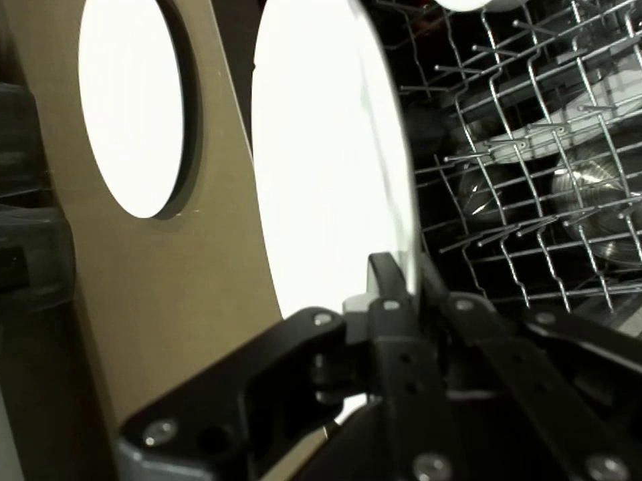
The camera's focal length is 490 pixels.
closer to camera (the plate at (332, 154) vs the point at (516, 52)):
the plate at (332, 154)
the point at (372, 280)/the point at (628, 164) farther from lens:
the point at (628, 164)
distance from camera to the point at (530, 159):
52 centimetres
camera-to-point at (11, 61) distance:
72 centimetres
